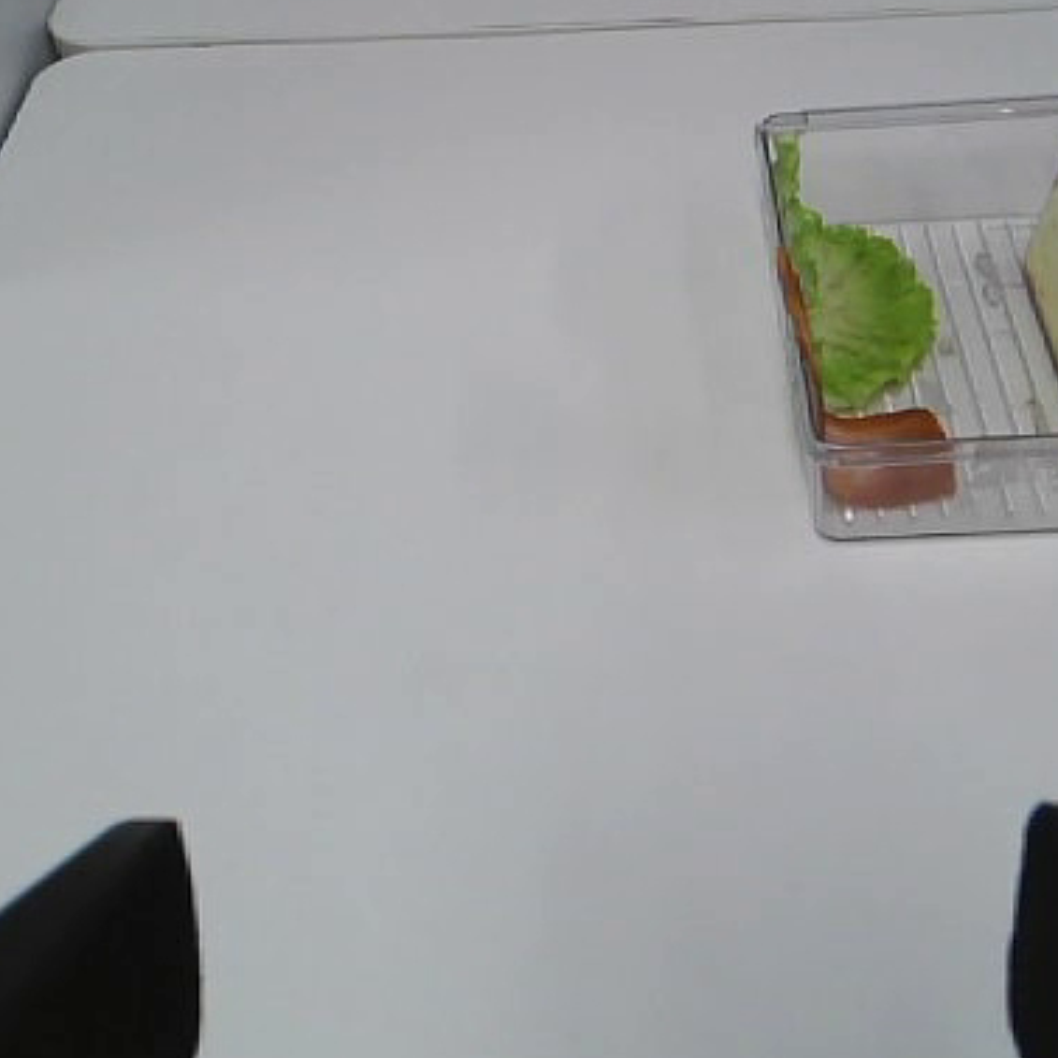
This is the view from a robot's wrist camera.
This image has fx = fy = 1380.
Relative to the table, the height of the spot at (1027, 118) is 4.5 centimeters.
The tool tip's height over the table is 24.7 centimeters.
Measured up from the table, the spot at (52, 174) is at 0.0 centimeters.
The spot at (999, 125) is 4.2 centimeters above the table.
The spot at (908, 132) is 4.1 centimeters above the table.
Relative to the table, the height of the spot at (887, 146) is 3.6 centimeters.
